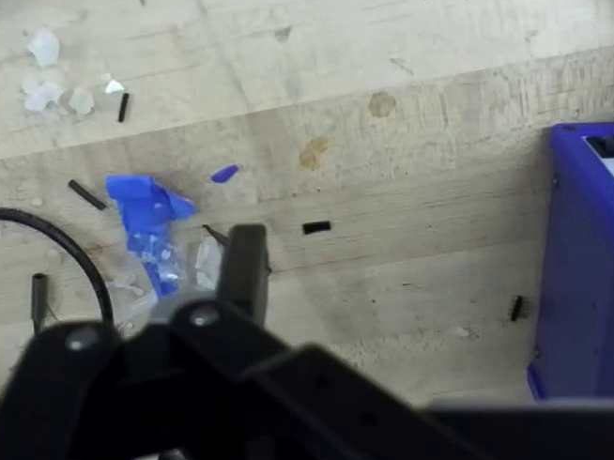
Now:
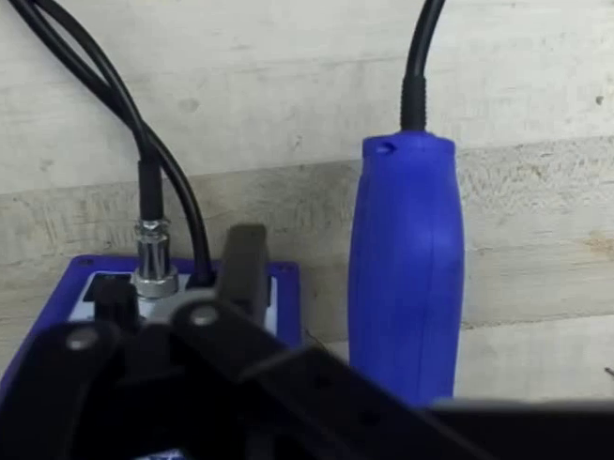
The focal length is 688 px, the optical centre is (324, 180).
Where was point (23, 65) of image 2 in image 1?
out of view
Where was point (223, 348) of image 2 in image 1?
on the gripper
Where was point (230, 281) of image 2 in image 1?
on the gripper
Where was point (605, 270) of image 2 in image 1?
out of view
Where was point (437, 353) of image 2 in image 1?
out of view
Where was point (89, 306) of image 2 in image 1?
out of view
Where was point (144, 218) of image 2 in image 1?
out of view
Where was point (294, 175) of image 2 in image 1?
out of view
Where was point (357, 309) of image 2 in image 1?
out of view
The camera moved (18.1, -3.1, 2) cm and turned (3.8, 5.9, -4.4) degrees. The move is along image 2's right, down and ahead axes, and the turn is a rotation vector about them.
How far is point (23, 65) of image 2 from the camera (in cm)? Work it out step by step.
Same point in image 1: out of view, so can't triangulate
Depth by eye ≈ 27.7 cm
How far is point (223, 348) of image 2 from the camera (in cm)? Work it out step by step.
Same point in image 1: it moves with the camera, so can't triangulate
Depth by eye ≈ 10.7 cm
